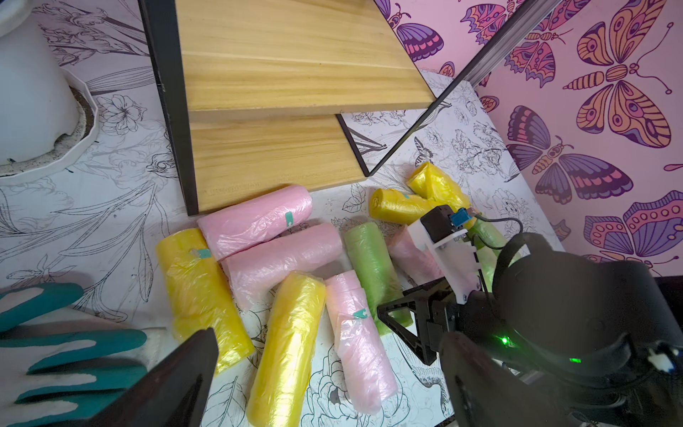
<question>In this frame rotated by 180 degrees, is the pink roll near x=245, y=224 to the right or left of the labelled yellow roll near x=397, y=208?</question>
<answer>right</answer>
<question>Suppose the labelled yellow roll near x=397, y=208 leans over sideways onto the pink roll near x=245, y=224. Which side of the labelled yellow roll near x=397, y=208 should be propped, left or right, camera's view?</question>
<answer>left</answer>
